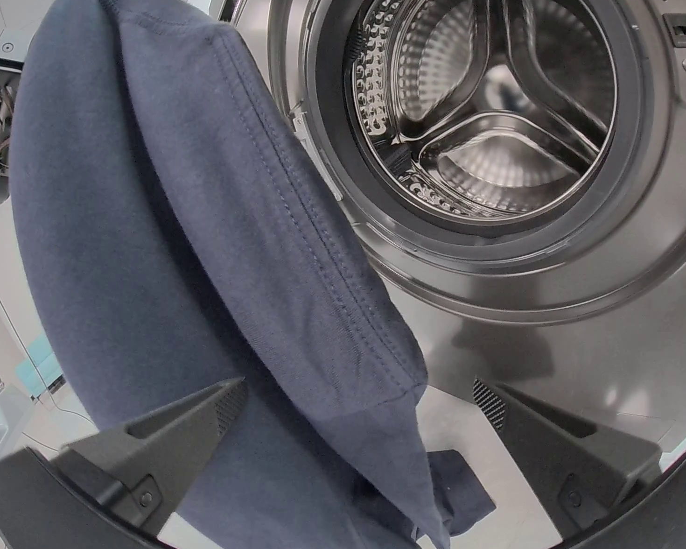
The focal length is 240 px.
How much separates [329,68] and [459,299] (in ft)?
1.028

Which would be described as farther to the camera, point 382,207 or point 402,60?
point 402,60

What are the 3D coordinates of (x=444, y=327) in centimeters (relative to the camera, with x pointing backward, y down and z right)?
(-30.7, 7.3, 13.5)

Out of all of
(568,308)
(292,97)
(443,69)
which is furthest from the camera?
(443,69)

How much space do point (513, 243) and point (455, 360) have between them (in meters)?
0.214

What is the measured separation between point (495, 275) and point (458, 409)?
0.304 meters

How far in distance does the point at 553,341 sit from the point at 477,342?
3.80 inches

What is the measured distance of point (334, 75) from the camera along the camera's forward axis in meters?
0.238

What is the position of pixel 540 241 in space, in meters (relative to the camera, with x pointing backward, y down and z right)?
(-0.160, -0.025, 0.160)

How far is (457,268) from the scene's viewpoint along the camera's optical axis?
0.243 metres

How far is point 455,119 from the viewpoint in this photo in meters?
0.390

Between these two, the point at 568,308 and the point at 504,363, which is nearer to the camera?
the point at 568,308

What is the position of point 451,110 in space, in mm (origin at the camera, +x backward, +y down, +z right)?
(-382, -316, 208)

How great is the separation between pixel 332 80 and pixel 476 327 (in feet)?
1.128

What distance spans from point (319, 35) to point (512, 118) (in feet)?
1.128

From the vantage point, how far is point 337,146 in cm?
28.0

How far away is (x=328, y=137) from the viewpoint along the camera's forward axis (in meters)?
0.269

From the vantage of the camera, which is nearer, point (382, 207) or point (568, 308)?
point (568, 308)

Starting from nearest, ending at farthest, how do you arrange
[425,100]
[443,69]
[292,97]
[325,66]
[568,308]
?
[568,308] → [325,66] → [292,97] → [443,69] → [425,100]

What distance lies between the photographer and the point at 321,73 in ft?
0.735

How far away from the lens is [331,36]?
0.629 feet

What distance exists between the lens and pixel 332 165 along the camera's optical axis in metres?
0.297

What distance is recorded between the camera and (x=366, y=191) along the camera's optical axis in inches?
11.63
